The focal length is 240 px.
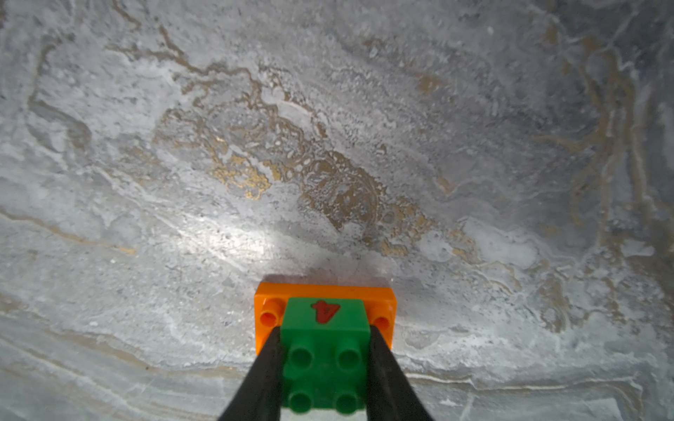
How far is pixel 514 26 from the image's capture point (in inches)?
3.46

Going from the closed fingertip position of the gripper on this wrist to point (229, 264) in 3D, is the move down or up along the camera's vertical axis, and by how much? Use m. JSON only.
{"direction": "up", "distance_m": 0.025}

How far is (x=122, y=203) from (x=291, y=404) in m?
0.104

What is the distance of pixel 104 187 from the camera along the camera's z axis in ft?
0.337

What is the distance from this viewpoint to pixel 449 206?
10.4 cm

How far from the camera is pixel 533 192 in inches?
4.03

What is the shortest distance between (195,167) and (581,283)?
0.185 meters

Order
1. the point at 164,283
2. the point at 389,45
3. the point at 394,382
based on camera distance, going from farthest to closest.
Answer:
1. the point at 164,283
2. the point at 389,45
3. the point at 394,382

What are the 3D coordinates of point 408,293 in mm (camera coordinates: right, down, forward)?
(40, 39, 114)

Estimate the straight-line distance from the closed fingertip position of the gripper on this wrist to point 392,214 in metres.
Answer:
0.056

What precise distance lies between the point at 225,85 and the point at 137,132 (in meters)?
0.042

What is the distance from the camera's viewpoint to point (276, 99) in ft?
0.309

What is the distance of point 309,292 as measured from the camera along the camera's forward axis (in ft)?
0.349

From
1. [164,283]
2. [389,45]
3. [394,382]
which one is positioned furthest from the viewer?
[164,283]

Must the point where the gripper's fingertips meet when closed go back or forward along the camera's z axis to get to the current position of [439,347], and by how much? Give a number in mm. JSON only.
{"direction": "forward", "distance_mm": 26}

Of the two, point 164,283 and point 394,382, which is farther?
point 164,283

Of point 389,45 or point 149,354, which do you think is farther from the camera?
point 149,354

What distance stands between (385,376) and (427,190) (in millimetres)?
68

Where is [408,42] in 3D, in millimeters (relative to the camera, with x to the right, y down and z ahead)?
(31, -58, 89)

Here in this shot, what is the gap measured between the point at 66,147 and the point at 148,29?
58 mm

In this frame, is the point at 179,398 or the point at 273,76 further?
the point at 179,398

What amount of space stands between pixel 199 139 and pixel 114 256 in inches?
2.68

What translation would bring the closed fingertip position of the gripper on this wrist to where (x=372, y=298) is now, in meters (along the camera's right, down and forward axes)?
(0.020, -0.013, 0.009)

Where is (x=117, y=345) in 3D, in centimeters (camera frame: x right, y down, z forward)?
(-10.8, 6.8, 12.2)

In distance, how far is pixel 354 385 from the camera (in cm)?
8.3

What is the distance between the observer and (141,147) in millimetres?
99

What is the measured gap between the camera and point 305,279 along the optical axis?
11.3 centimetres
